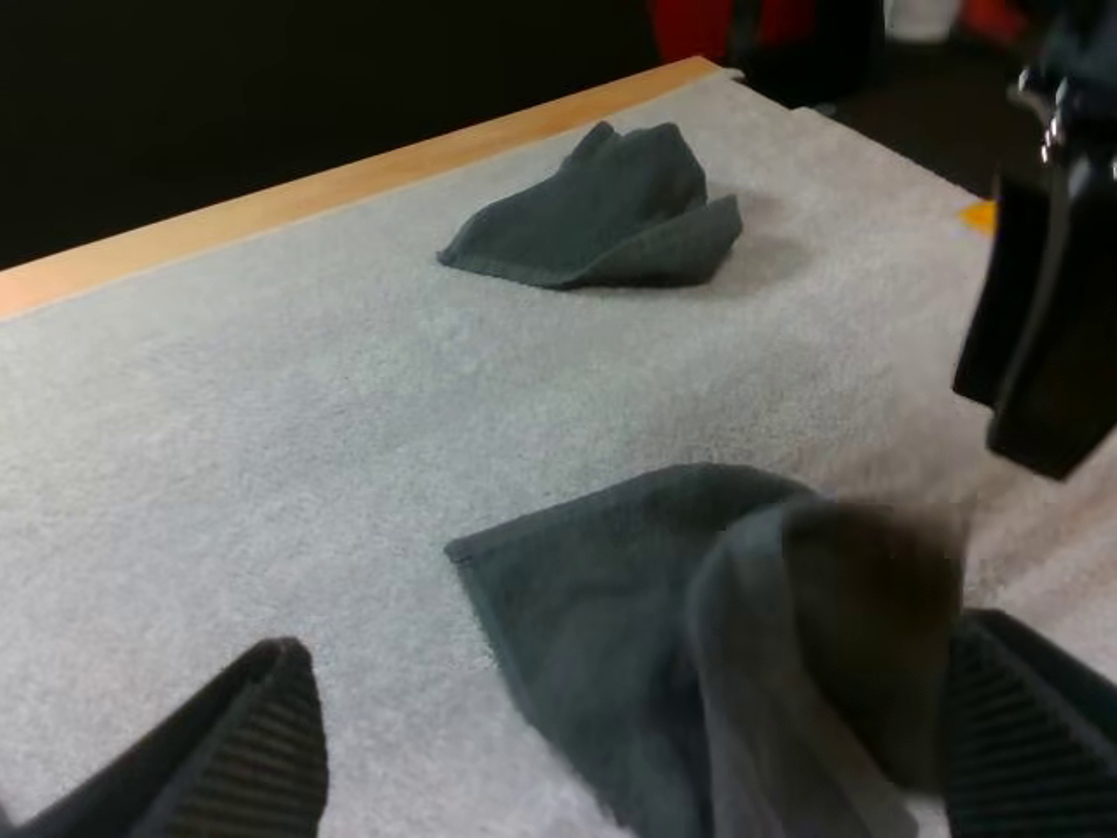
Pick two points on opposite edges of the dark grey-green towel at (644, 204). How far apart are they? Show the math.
True span ≈ 17.2 cm
Opposite edges: (485, 208), (736, 203)
Span in pixels = √((736 − 485)² + (208 − 203)²) = 251 px
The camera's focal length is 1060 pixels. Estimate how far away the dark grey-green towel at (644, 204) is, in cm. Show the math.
Distance from the camera = focal length × true span ÷ span in pixels = 1060 × 17.2 ÷ 251 = 72.6 cm
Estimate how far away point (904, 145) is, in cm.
84.0
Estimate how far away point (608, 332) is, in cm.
65.5
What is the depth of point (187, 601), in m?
0.498
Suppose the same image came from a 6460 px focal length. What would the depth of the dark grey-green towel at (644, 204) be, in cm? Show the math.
Distance from the camera = focal length × true span ÷ span in pixels = 6460 × 17.2 ÷ 251 = 442.7 cm
